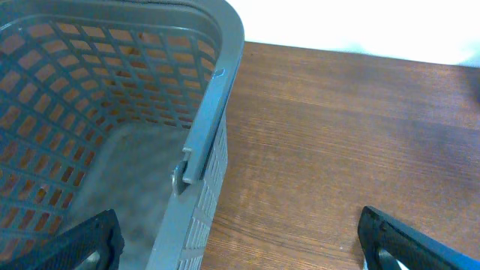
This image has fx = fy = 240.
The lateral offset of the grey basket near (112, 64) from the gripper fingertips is 0.180 m to the left.
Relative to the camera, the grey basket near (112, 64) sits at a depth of 0.342 m.
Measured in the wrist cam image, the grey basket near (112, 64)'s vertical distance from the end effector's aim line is 0.012 m up.
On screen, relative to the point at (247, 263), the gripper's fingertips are higher.
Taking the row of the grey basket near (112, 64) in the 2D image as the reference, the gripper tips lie below it.
